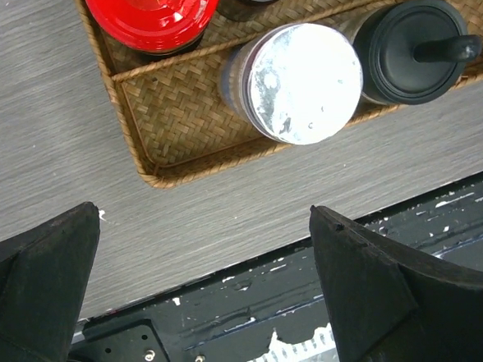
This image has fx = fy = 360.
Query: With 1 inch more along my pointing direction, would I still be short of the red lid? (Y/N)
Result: Y
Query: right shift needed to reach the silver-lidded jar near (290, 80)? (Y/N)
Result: Y
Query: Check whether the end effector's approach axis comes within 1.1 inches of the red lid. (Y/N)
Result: N
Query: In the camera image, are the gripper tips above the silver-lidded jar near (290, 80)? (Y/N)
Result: N
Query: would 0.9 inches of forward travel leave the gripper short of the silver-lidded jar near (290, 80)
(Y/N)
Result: Y
